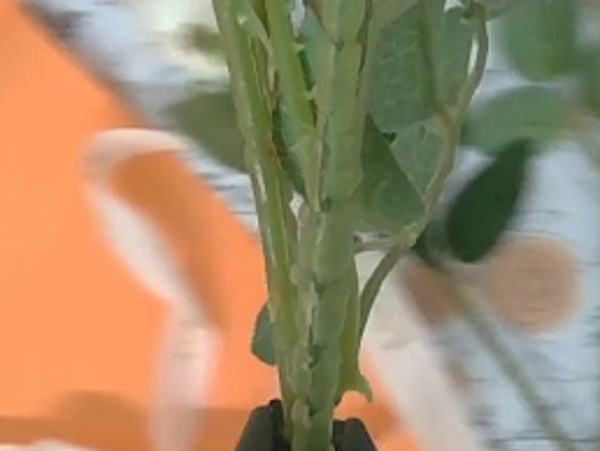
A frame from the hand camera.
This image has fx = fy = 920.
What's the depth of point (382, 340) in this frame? approximately 37.5 cm
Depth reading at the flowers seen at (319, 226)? approximately 11.2 cm
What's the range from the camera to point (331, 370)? approximately 12.1 cm
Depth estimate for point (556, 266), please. approximately 36.4 cm
